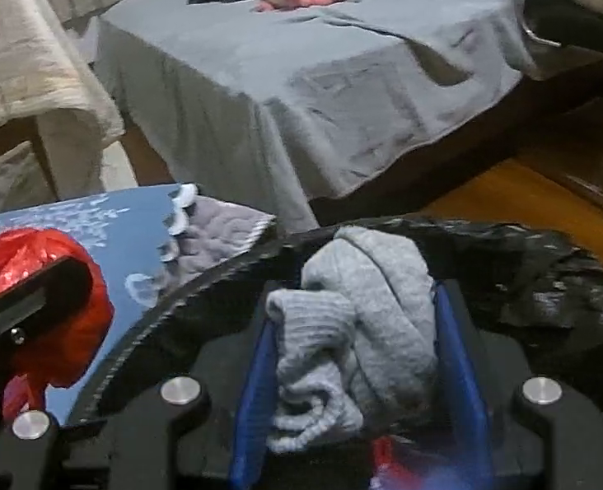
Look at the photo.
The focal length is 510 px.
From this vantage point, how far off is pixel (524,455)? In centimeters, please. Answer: 6.8 centimeters.
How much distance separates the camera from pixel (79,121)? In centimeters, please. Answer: 77.8 centimeters.
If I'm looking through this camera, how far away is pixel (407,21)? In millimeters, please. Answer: 984 millimeters.
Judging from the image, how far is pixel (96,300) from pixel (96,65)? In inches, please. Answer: 101.9 inches.
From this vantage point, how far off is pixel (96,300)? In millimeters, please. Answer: 164 millimeters.
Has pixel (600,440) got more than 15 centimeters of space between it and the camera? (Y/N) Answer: N.
